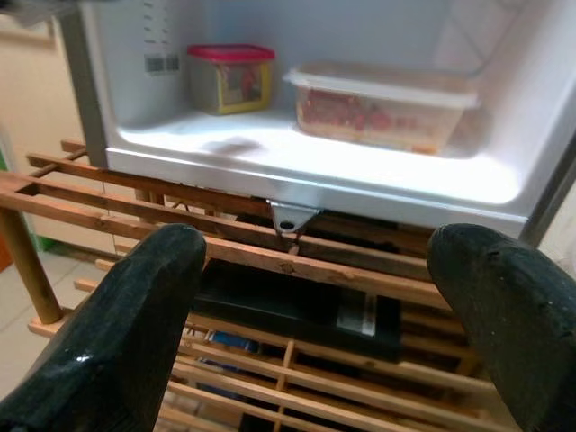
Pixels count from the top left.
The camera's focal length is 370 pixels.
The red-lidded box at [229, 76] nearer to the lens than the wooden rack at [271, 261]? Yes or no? No
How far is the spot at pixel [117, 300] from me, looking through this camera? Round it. From the lens, the spot at pixel [117, 300] is about 6 centimeters away.
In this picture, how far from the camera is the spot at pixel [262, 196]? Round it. The camera is separated from the spot at pixel [262, 196] by 33 centimeters.
